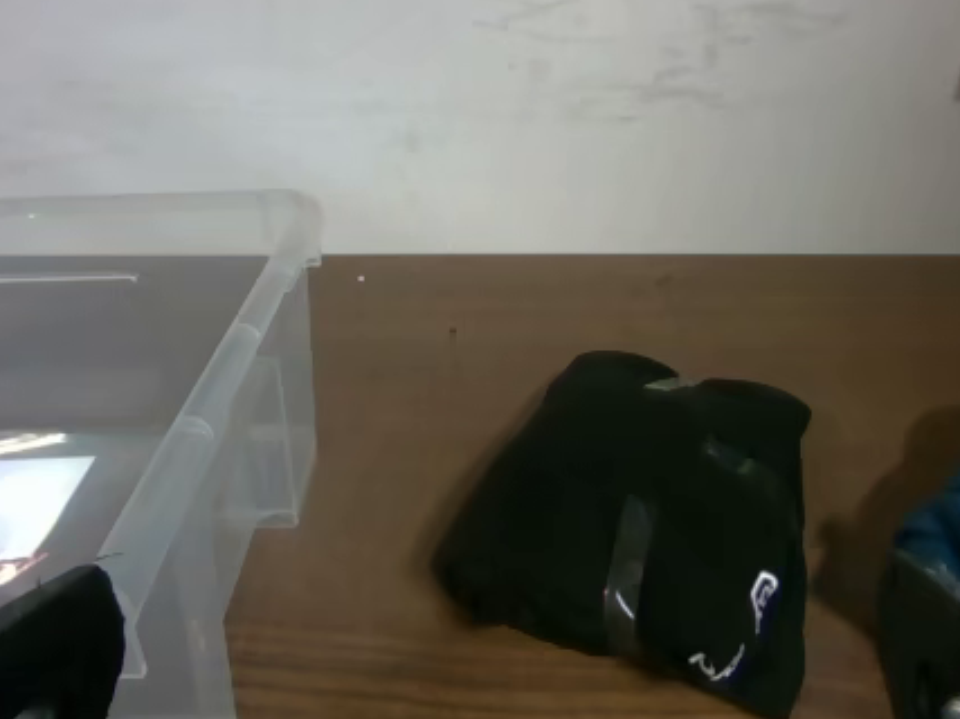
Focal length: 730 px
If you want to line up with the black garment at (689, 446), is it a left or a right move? right
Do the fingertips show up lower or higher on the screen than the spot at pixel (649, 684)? higher
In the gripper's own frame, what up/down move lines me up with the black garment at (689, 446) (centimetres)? down: 9.8 cm
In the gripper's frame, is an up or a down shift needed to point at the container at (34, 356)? down
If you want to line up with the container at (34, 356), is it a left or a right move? left
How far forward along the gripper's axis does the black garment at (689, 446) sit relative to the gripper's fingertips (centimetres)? 19.0 cm
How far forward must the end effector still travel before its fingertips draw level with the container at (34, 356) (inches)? 10.8 in
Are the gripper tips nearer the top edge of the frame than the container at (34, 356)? no
